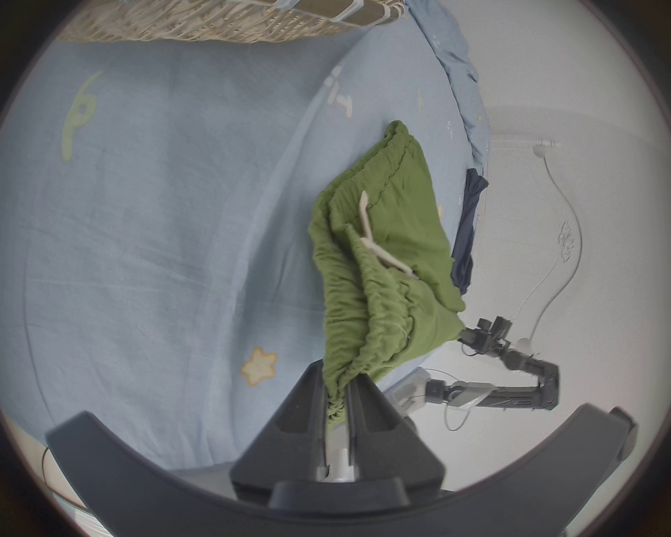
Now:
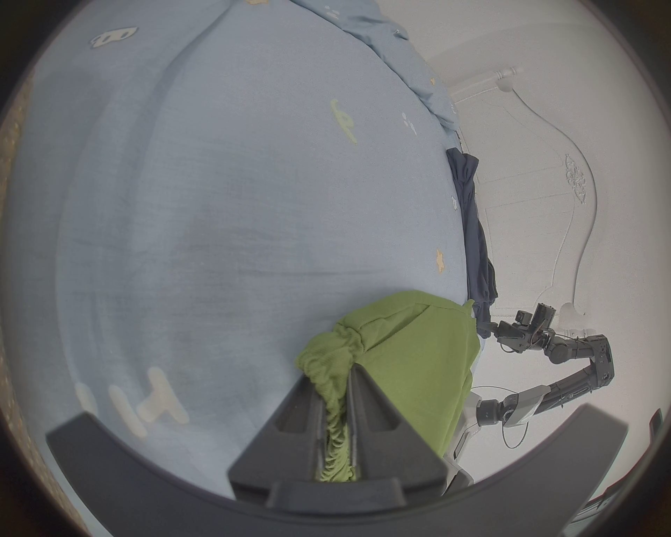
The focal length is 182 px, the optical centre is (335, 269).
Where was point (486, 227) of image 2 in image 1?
[476, 251]
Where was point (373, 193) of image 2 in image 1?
[422, 135]
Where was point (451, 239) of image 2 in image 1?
[450, 213]
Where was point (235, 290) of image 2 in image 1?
[380, 110]
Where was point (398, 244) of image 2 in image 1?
hidden
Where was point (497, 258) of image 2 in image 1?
[476, 279]
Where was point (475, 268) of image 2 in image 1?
[459, 257]
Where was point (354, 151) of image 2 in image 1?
[421, 114]
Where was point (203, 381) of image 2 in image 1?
[361, 118]
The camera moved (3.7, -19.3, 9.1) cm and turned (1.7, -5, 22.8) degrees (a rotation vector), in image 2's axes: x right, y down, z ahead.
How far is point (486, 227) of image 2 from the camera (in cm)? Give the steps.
Same point in image 1: (476, 251)
Lens distortion: too large to triangulate
Depth ≈ 72.3 cm
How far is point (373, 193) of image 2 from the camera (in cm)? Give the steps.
Same point in image 1: (422, 135)
Lens distortion: too large to triangulate
Depth ≈ 15.0 cm
